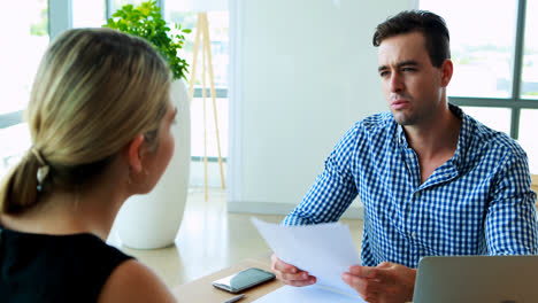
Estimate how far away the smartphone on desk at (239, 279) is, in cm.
136.4
